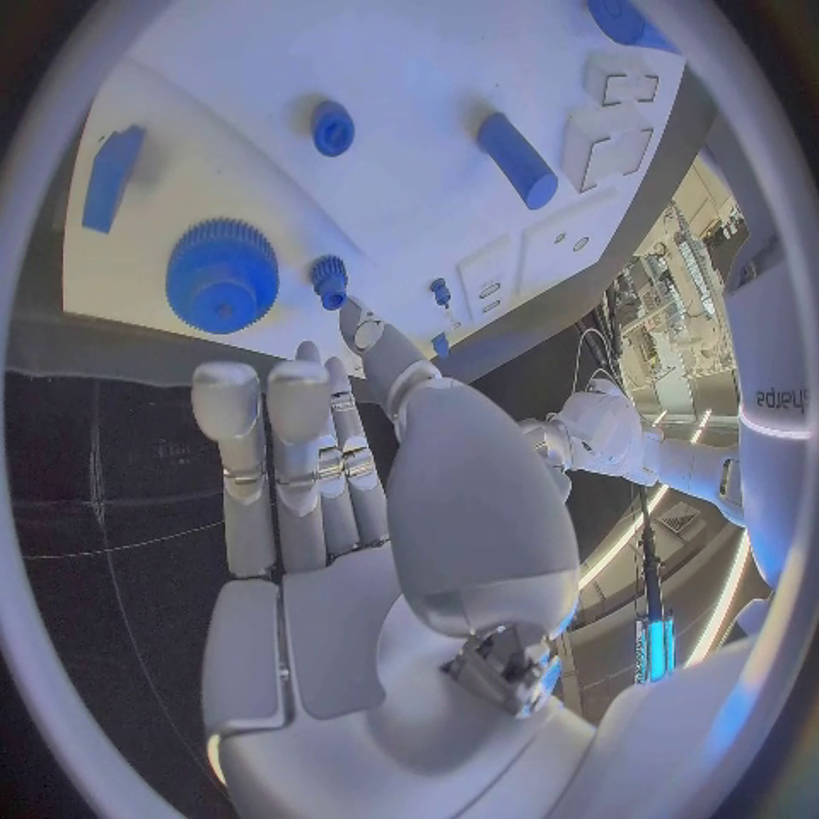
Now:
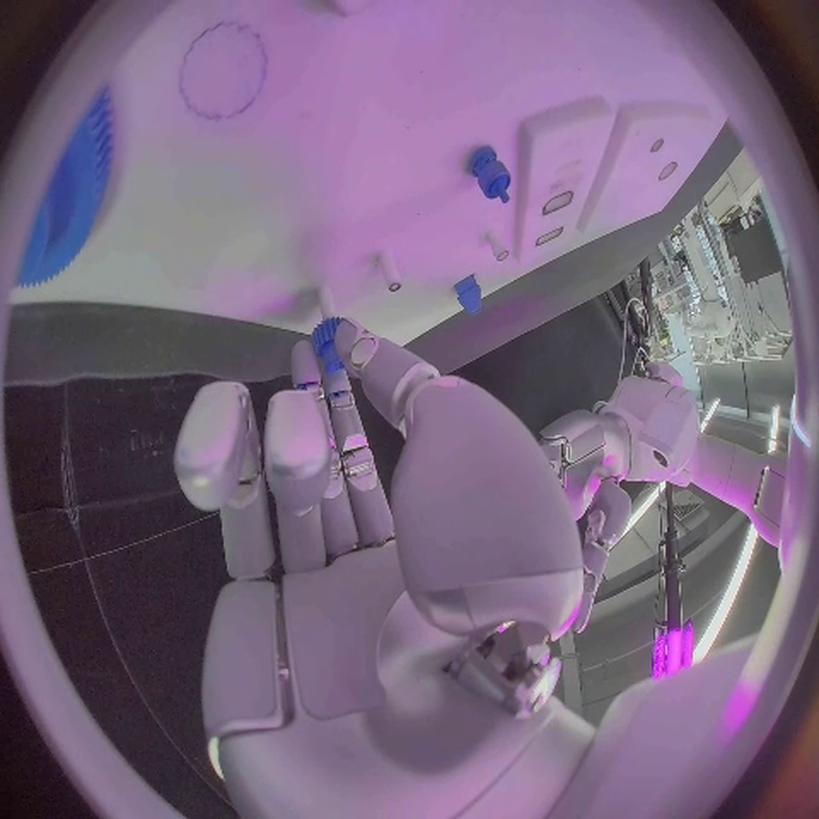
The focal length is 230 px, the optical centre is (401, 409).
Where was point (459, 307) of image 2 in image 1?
[434, 354]
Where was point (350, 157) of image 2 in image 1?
[371, 294]
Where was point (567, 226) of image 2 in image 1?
[502, 298]
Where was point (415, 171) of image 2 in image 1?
[401, 295]
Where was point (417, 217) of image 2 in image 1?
[403, 312]
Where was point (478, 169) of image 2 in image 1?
[433, 290]
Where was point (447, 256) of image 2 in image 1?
[422, 326]
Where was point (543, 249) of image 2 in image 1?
[489, 313]
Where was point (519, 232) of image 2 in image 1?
[467, 309]
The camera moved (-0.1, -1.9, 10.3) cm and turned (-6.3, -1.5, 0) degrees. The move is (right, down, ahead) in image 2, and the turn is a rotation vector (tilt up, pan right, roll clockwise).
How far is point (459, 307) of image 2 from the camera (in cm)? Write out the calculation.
Same point in image 1: (434, 354)
Lens distortion: too large to triangulate
Estimated depth: about 24.5 cm
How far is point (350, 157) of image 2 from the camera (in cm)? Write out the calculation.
Same point in image 1: (371, 294)
Lens distortion: too large to triangulate
Estimated depth: about 6.4 cm
